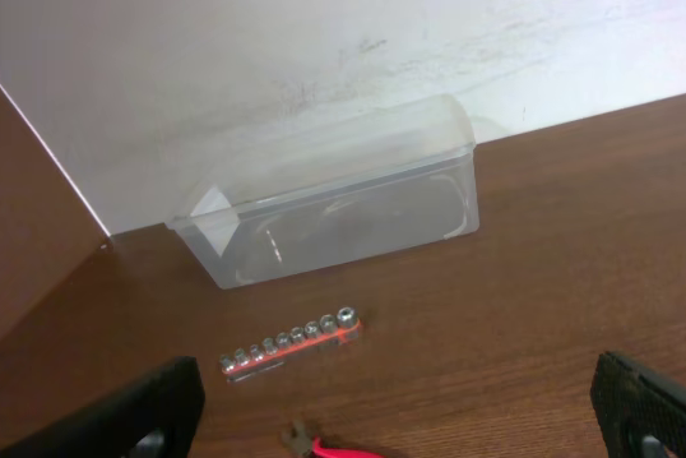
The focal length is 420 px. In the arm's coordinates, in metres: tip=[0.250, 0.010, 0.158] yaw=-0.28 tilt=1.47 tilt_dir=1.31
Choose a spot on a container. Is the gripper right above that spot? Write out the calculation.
Container: pixel (350, 192)
Where the gripper would land: below the picture
Offset right in the picture ~ -0.069 m
Offset up in the picture ~ 0.286 m
Picture right, in the arm's axes = (cos(yaw), sin(yaw)) = (cos(-0.28), sin(-0.28)) = (0.961, -0.276)
Picture up, in the arm's axes = (-sin(yaw), cos(yaw)) = (0.276, 0.961)
Move = offset right * picture right + offset up * picture up = -0.069 * (0.961, -0.276) + 0.286 * (0.276, 0.961) = (0.013, 0.294) m
Goal = tip + move = (0.250, 0.010) + (0.013, 0.294) = (0.263, 0.304) m
Length of the move = sqrt(0.013**2 + 0.294**2) = 0.294 m
Lined up (within 0.02 m)? 0.294 >= 0.02, so no
